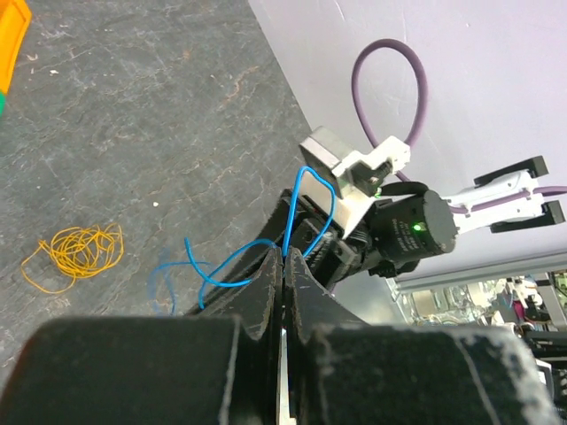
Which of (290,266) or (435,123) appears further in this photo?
(435,123)

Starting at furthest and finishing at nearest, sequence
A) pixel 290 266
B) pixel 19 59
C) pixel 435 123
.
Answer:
pixel 435 123 > pixel 19 59 > pixel 290 266

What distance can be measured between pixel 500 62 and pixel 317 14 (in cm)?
38.5

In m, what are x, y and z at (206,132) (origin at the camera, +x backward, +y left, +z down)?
(-0.584, 0.138, -0.136)

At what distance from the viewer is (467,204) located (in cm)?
40.6

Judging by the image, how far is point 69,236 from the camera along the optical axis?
0.387 metres

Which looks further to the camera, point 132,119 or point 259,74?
point 259,74

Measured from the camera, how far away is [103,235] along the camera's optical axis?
41.5 cm

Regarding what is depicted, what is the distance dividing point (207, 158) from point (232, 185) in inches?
2.37

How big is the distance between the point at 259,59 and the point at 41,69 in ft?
1.448

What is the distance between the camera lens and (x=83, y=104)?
1.456 feet

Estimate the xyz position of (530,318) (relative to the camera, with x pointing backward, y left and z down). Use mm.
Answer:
(-1209, -849, 369)

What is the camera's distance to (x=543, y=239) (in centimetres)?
70.1

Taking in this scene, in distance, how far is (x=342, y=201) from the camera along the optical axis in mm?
248

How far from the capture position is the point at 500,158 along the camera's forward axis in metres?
0.684

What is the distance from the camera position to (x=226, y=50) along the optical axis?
2.232ft

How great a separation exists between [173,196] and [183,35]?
1.011 ft
